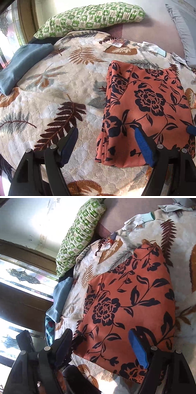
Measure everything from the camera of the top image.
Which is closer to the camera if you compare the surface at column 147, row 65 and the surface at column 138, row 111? surface at column 138, row 111
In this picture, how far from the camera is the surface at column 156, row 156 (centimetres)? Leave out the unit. 5.5
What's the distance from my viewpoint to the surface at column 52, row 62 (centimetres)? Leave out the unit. 33.4
